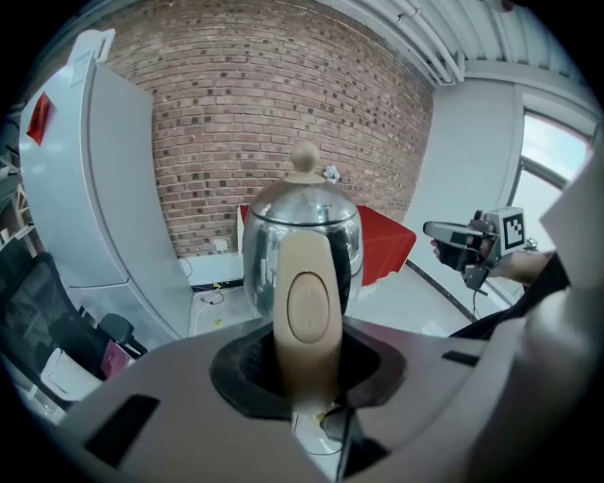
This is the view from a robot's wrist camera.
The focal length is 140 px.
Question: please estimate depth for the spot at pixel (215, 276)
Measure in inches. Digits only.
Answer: 43.8

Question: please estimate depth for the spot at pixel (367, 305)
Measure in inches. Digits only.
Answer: 49.4

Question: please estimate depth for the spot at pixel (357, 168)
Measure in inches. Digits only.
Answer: 45.6

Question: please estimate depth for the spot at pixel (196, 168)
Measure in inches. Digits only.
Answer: 28.1

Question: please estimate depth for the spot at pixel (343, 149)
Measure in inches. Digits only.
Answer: 40.2

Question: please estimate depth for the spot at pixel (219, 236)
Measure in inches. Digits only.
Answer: 39.7

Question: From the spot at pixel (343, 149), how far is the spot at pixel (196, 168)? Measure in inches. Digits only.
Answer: 43.1

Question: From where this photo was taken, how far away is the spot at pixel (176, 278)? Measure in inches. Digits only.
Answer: 31.6

